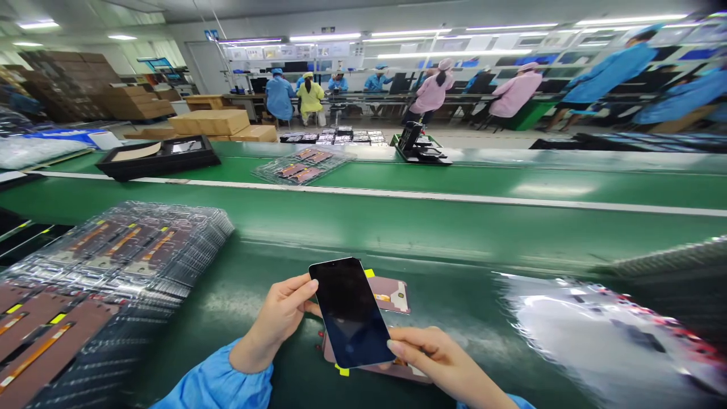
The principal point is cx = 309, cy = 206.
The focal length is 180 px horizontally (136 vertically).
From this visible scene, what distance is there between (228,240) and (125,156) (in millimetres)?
819

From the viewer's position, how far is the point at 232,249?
1.513 ft

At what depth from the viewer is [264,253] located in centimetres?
44.7

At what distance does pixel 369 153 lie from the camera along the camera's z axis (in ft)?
3.190

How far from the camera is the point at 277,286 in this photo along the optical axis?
0.261 meters

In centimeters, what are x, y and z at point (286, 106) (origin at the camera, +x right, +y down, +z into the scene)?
(-42.3, -247.8, 334.7)

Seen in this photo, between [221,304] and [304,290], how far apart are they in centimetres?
22.9

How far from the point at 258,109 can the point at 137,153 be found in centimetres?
407.7

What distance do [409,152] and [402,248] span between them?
2.935ft

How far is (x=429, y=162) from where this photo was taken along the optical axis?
85.4 cm

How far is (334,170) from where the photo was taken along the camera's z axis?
2.637 ft

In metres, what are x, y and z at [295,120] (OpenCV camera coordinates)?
(-0.343, -2.744, 4.344)

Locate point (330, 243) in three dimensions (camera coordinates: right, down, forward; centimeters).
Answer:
(5.5, 13.4, 47.5)

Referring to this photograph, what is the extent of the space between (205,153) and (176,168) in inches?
6.30

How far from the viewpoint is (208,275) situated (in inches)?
16.08

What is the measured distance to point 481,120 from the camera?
144.91 inches

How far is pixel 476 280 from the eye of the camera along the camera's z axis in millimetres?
381
